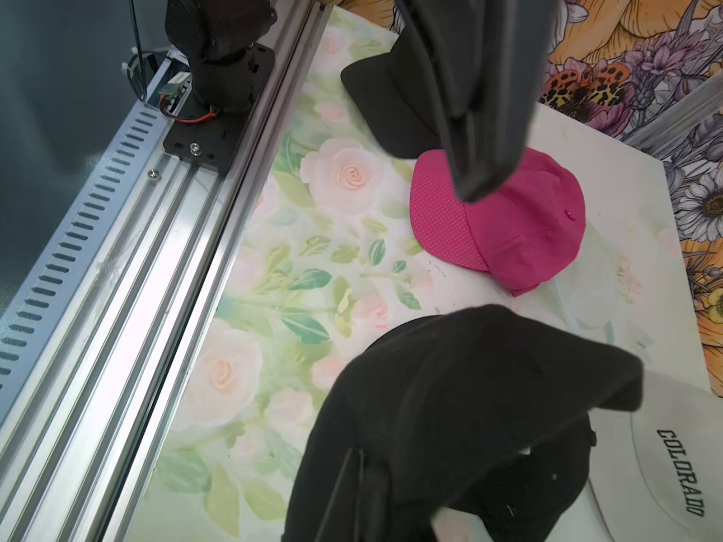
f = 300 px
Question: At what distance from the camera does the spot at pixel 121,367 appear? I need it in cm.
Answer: 27.9 cm.

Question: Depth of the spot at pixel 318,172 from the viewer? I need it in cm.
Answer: 39.6 cm.

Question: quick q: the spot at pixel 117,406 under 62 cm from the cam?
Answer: Yes.

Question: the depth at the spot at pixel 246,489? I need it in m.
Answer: 0.265 m.

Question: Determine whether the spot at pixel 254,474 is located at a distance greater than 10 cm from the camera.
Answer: Yes.

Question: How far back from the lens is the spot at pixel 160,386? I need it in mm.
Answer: 281 mm.

